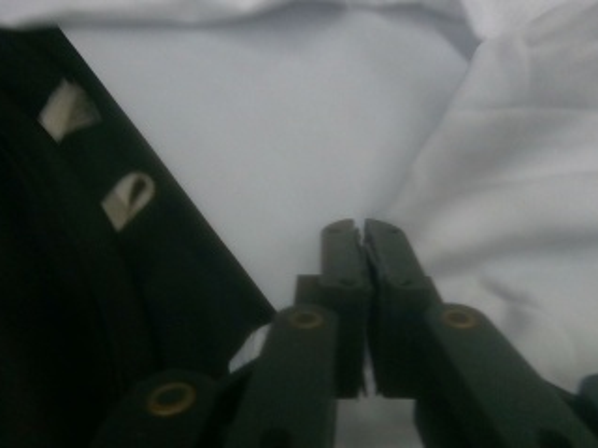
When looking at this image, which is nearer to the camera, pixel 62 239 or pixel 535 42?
pixel 535 42

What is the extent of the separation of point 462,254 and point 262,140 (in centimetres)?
7.9

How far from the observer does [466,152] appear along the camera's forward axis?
118mm

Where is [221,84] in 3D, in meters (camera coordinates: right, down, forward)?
(-0.029, -0.052, 0.154)

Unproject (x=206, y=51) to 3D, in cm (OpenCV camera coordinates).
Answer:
(-3.5, -6.6, 15.6)

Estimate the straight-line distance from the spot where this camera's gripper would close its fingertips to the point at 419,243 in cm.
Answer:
2.0

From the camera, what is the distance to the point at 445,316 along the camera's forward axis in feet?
0.228

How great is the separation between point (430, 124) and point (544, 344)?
7.7 cm

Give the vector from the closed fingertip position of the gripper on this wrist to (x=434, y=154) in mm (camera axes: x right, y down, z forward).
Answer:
(25, -30, 8)

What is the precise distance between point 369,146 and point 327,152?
0.047 feet

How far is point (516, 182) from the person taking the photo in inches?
4.51

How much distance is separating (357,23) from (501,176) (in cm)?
7.3

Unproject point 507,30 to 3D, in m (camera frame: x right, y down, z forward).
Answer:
(0.064, -0.060, 0.121)

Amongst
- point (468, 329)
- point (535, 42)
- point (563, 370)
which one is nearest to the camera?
point (468, 329)

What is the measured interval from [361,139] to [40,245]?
161mm

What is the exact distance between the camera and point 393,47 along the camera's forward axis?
0.140 m

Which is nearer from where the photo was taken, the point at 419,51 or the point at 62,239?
the point at 419,51

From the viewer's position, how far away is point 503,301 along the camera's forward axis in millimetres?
110

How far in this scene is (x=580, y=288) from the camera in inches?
4.18

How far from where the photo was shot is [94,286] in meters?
0.192

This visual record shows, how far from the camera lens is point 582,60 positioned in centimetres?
11.7

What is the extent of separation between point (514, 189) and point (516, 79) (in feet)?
0.113

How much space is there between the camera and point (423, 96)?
13.8 centimetres

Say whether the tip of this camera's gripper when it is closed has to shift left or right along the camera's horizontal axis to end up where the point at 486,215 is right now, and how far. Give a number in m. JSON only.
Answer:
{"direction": "right", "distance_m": 0.037}

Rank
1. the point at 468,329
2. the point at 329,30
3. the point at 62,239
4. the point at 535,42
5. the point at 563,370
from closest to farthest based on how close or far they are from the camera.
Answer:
the point at 468,329
the point at 563,370
the point at 535,42
the point at 329,30
the point at 62,239

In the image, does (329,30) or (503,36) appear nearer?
(503,36)

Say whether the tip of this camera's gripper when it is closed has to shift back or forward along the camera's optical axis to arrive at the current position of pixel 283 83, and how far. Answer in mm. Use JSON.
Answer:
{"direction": "forward", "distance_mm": 38}
